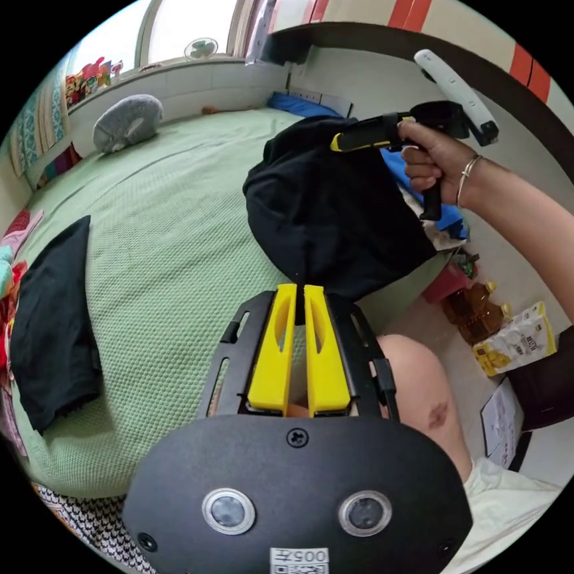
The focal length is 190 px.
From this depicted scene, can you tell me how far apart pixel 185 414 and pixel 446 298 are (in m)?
1.425

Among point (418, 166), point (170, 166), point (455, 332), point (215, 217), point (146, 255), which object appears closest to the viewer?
point (418, 166)

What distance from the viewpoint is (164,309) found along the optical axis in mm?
268

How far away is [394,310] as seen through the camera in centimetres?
36.8

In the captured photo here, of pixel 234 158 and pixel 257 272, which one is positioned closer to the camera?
pixel 257 272

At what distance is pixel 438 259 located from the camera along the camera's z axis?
0.466 metres

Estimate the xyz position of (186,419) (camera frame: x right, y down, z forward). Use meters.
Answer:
(-0.145, 0.181, 0.201)

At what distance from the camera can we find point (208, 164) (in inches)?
19.20

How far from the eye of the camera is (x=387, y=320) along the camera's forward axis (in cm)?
35.9

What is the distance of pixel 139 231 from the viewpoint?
33.5cm

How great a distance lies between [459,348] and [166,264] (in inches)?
61.16

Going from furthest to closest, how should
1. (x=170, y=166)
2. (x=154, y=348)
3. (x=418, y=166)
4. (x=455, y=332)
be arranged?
(x=455, y=332), (x=170, y=166), (x=154, y=348), (x=418, y=166)

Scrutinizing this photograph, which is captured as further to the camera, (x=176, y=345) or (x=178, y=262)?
(x=178, y=262)

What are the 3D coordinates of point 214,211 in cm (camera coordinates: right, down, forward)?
(-16.1, -16.7, 38.2)

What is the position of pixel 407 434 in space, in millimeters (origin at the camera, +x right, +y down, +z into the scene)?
(39, 48, 41)

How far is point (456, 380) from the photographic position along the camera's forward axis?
2.527 feet

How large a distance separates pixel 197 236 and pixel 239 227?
3.42 inches

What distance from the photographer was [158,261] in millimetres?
307

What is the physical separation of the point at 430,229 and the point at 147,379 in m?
0.569

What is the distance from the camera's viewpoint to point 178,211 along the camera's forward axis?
1.234 ft

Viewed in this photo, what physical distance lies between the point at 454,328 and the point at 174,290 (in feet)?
4.945

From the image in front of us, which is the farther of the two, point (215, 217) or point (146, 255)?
point (215, 217)

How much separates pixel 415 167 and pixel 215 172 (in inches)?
19.70
